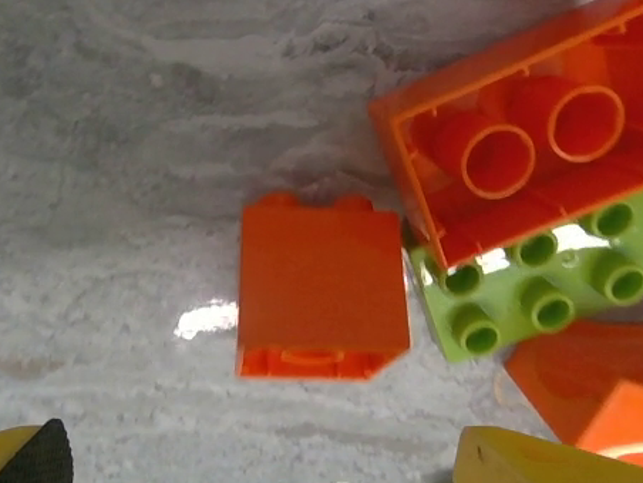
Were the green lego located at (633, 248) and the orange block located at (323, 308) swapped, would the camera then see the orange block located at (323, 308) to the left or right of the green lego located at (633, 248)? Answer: right
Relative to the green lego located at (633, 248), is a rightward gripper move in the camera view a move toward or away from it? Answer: toward
